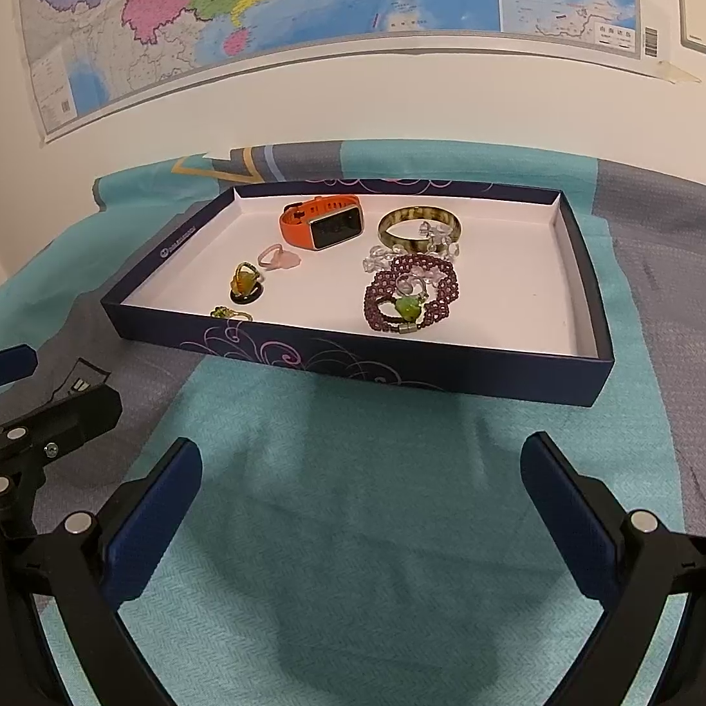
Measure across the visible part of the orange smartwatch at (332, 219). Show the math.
Actual size ≈ 6.3 cm
Endpoints: (281, 234), (362, 211)
Size in the image = √((362 − 281)² + (234 − 211)²) = 84 px
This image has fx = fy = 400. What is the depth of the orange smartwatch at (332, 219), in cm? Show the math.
Depth = focal length × actual size / size in the image = 400 × 6.3 / 84 = 30.0 cm
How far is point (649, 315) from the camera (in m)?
0.198
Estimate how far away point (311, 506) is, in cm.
14.6
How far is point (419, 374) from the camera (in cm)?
17.6
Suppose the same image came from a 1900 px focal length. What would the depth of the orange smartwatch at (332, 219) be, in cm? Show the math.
Depth = focal length × actual size / size in the image = 1900 × 6.3 / 84 = 142.5 cm
